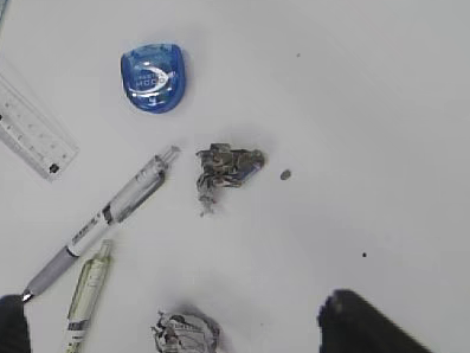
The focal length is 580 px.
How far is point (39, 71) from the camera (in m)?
0.381
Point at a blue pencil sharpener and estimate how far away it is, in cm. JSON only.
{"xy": [153, 68], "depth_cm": 34.2}
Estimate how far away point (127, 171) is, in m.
0.369
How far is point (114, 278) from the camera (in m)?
0.377
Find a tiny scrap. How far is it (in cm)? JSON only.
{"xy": [226, 167], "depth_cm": 33.5}
